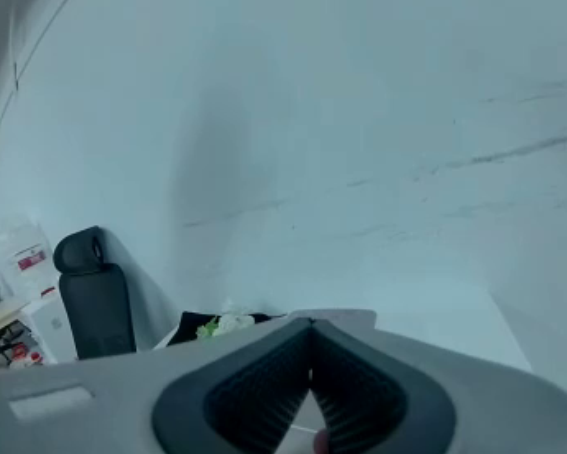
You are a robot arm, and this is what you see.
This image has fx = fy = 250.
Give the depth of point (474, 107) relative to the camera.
35.0 cm
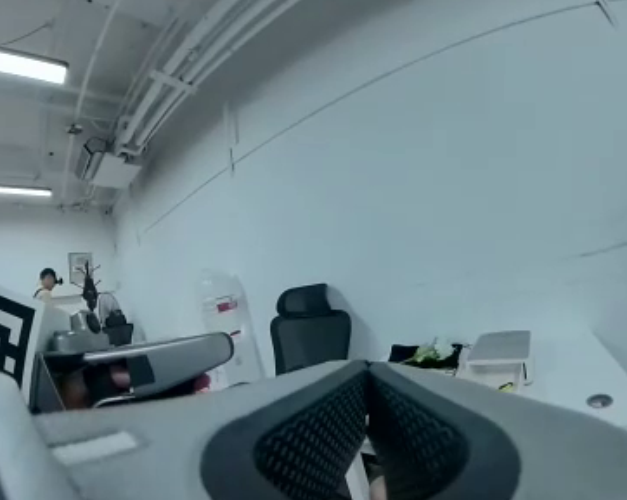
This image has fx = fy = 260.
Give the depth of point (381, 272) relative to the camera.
124.2 cm
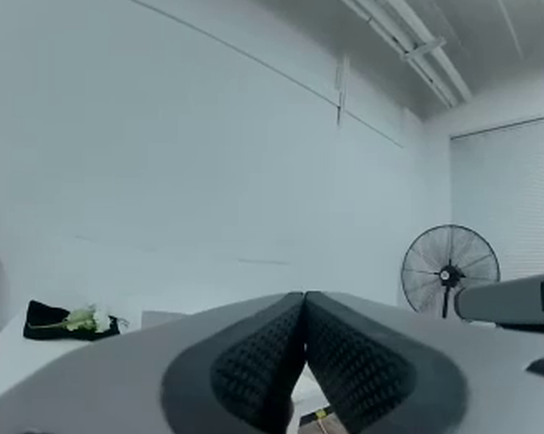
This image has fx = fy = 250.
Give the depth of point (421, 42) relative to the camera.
138.0 cm
